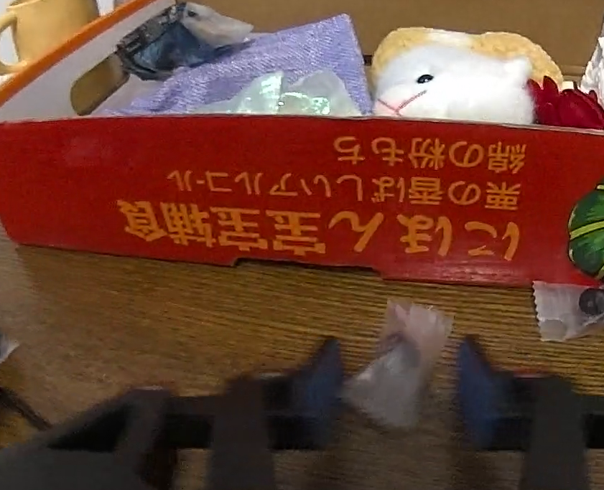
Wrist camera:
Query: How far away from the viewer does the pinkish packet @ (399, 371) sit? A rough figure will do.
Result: Approximately 149 millimeters.
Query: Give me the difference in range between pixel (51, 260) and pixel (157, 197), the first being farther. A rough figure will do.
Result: Roughly 38 millimeters farther from the camera.
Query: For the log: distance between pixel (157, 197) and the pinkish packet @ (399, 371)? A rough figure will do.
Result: Close to 110 millimeters.
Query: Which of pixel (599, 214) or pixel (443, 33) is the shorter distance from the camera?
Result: Pixel (599, 214) is closer.
